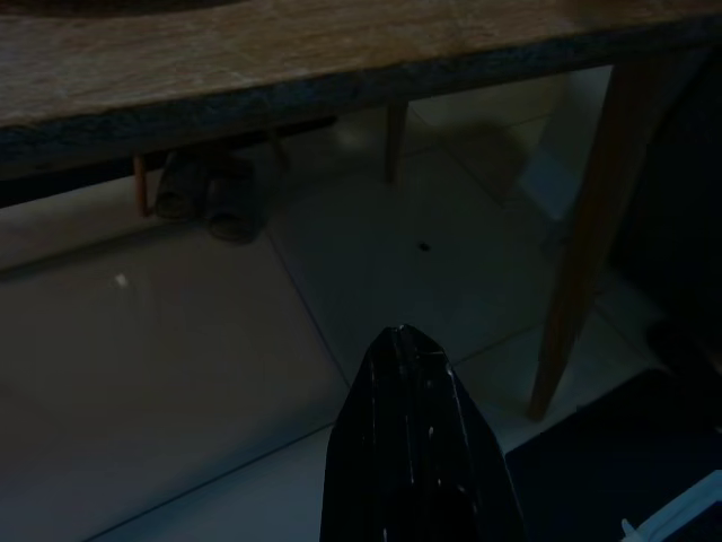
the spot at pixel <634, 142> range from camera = 34.7 cm
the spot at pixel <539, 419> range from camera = 76.0 cm
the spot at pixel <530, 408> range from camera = 75.4 cm
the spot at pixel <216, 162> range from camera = 92.3 cm
